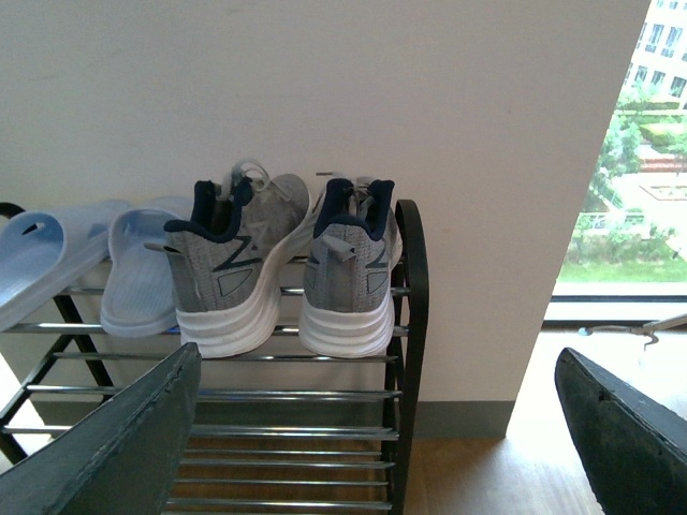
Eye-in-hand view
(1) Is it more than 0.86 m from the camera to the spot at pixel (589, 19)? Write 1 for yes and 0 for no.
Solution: 0
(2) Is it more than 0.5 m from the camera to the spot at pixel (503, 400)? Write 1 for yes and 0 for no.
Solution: 1
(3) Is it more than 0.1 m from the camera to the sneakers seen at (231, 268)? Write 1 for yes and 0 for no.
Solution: 1
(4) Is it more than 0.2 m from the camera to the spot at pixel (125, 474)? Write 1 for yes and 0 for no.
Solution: 0
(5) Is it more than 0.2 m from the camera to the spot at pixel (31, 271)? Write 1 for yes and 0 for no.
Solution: 1
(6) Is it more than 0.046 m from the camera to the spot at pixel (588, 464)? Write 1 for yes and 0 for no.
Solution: 1
